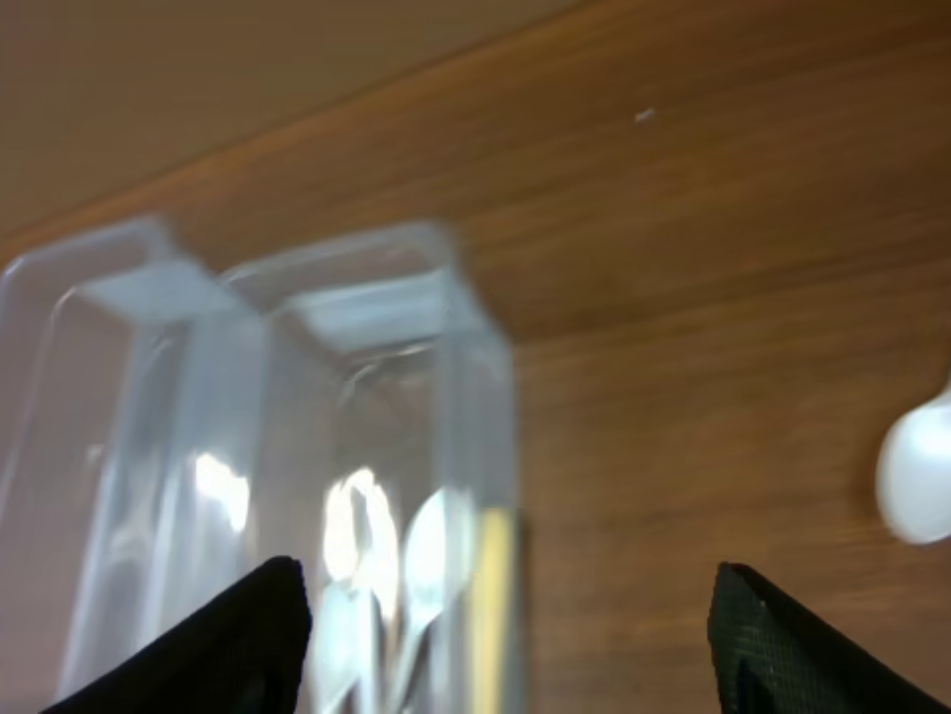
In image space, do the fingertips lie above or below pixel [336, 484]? In the picture, the fingertips are below pixel [336, 484].
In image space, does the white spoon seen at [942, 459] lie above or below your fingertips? In the photo, the white spoon seen at [942, 459] is above the fingertips.
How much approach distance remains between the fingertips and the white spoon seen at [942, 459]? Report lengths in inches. Something like 5.6 in.
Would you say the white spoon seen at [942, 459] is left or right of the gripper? Right, that's it.
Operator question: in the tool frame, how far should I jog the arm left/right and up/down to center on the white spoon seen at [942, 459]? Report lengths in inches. Move the gripper 6.7 in right and 2.8 in down.
